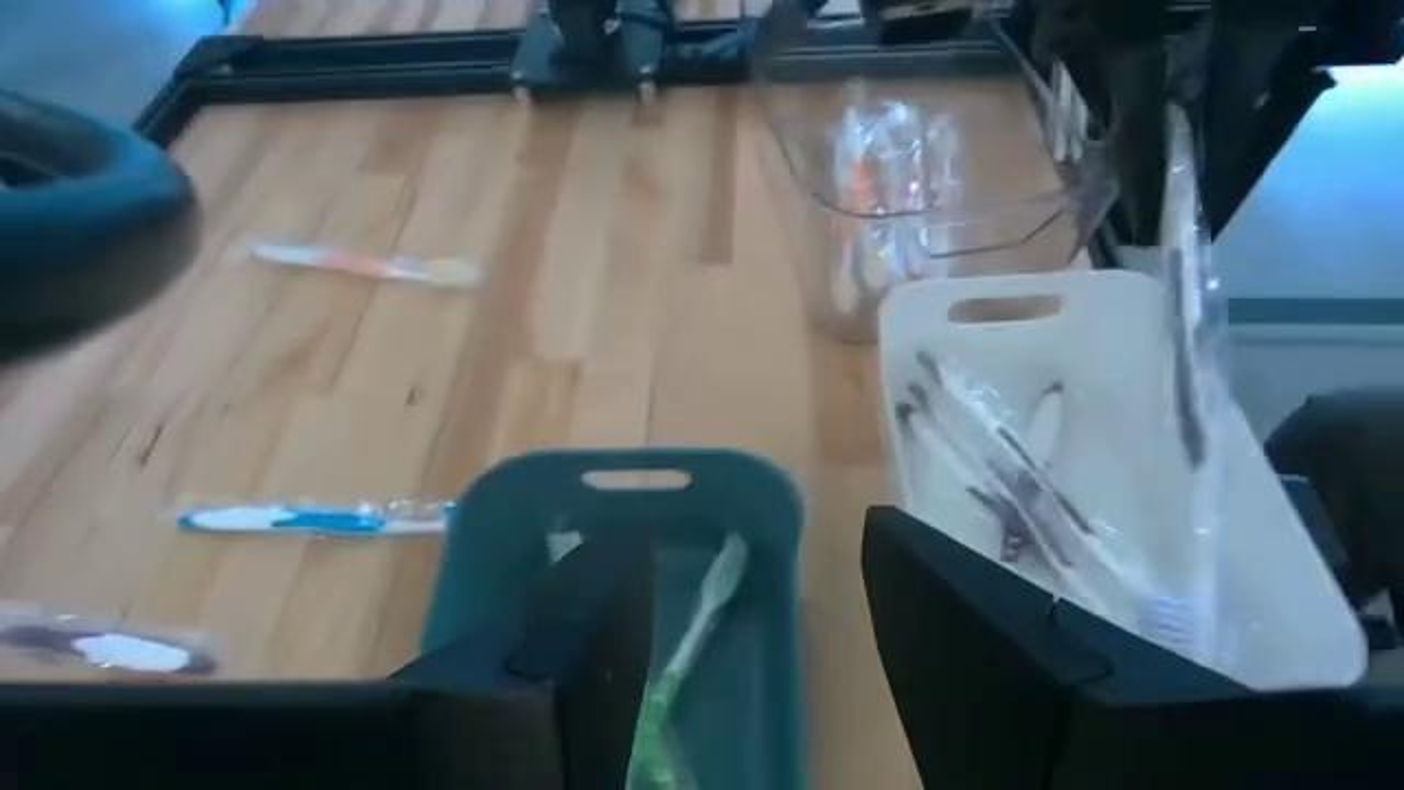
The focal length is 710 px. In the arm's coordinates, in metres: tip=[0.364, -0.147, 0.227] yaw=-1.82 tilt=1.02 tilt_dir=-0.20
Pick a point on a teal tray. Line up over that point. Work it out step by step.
Teal tray: pixel (494, 582)
Spot straight below the gripper: below the image
Gap right in the image: about -0.117 m
Gap up in the image: about 0.074 m
Image right, in the arm's axes = (cos(yaw), sin(yaw)) = (cos(-1.82), sin(-1.82)) = (-0.247, -0.969)
Image up, in the arm's axes = (-sin(yaw), cos(yaw)) = (0.969, -0.247)
Move = gap right * image right + gap up * image up = -0.117 * (-0.247, -0.969) + 0.074 * (0.969, -0.247) = (0.101, 0.095) m
Goal = tip + move = (0.364, -0.147) + (0.101, 0.095) = (0.465, -0.052) m
Length of the move = sqrt(0.101^2 + 0.095^2) = 0.139 m
Lined up before the move (within 0.02 m)? 0.139 >= 0.02, so no
